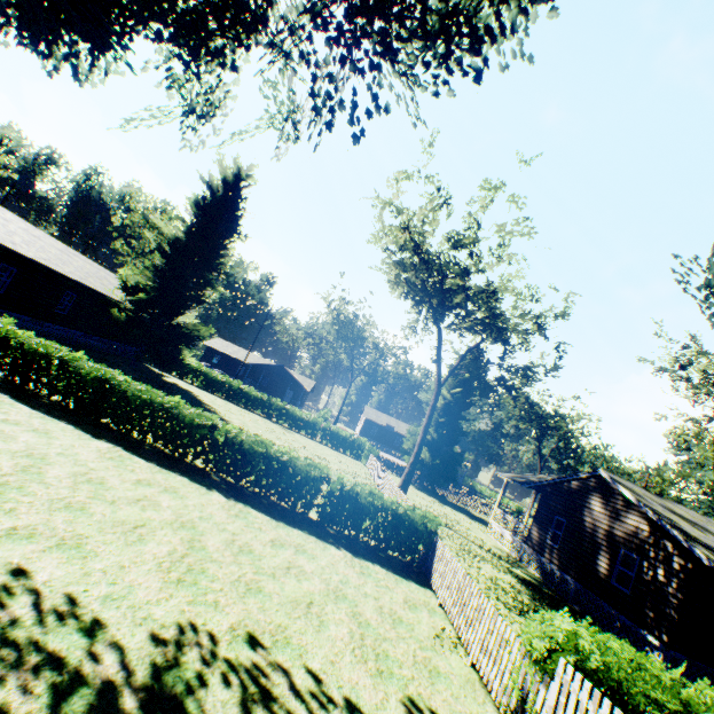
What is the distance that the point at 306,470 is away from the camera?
13031 mm

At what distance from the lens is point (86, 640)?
4.73 m

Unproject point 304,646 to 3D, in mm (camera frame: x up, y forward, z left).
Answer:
(-5100, 6461, 929)

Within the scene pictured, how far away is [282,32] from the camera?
37.4 ft

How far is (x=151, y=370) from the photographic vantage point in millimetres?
33721

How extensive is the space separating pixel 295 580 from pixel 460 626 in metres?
4.42

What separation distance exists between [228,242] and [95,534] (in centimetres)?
3135

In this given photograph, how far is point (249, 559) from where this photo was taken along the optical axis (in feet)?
27.9

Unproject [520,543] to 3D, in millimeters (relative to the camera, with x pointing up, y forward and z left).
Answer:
(-11907, 23445, -10421)

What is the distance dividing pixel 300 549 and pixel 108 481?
5.31 metres

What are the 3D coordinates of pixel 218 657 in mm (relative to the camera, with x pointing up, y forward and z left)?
(-4424, 5406, 2044)

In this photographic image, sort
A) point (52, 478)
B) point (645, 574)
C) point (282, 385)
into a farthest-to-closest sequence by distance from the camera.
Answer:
point (282, 385)
point (645, 574)
point (52, 478)

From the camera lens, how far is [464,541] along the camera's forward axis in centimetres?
2151

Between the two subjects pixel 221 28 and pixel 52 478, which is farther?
pixel 221 28

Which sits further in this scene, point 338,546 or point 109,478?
point 338,546

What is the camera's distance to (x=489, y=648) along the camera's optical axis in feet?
25.9

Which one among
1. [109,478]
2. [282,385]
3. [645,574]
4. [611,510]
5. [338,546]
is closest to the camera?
[109,478]

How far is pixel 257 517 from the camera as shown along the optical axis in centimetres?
1118

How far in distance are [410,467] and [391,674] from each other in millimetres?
19434

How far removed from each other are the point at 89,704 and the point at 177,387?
2881 centimetres

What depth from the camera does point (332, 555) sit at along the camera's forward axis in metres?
10.9

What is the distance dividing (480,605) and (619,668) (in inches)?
121

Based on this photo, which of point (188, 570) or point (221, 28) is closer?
point (188, 570)
